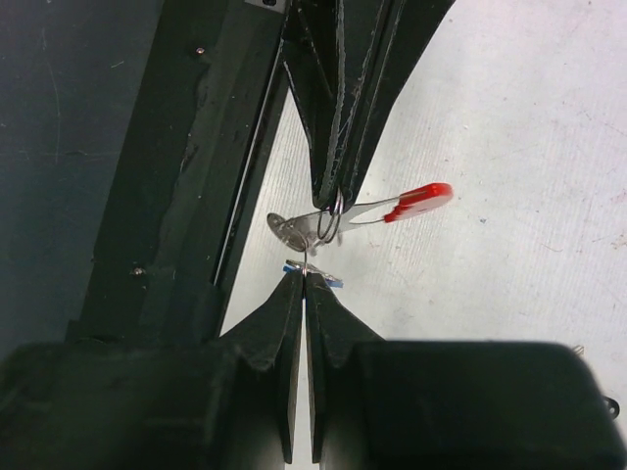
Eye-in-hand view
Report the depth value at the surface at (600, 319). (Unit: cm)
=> 36.0 centimeters.
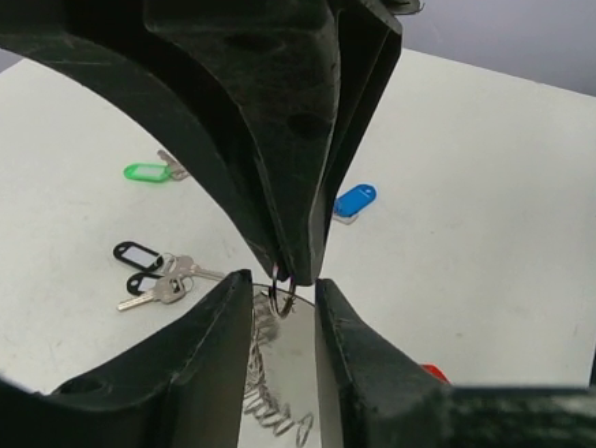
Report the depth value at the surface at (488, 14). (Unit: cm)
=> 65.9 centimeters.
